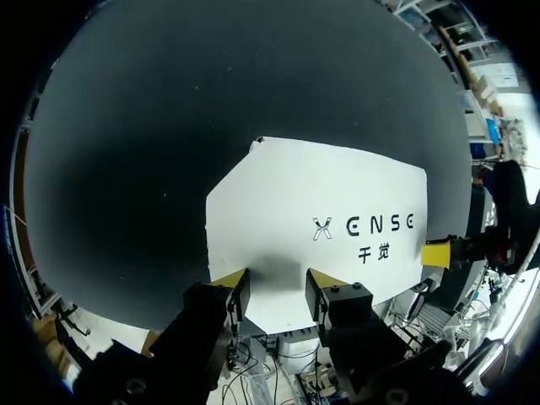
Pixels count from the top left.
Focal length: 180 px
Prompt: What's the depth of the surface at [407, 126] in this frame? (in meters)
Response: About 0.191 m from the camera.

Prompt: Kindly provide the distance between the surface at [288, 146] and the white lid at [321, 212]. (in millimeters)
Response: roughly 61 mm

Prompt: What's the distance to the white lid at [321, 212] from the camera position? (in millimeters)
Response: I'd estimate 147 mm.

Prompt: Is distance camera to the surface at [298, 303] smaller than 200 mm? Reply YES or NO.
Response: YES

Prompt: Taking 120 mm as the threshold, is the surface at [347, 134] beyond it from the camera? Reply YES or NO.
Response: YES

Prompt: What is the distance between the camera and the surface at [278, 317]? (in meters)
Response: 0.146 m from the camera.

